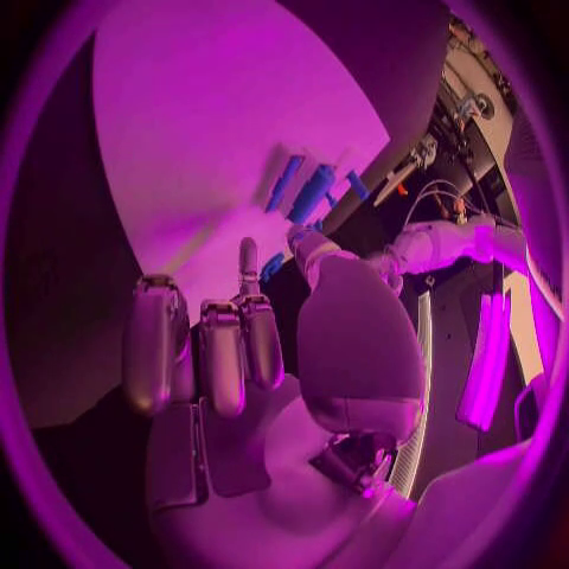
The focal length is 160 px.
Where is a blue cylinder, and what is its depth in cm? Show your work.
Position in the image: (311, 195)
Edges: (292, 221), (331, 167)
Apparent span = sqrt((331 - 292)**2 + (221 - 167)**2) = 67 px
True span ~ 6.1 cm
Distance = focal length * true span / apparent span = 160 * 6.1 / 67 = 14.6 cm
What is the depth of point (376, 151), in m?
0.229
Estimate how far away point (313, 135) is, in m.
0.114
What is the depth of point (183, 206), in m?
0.088
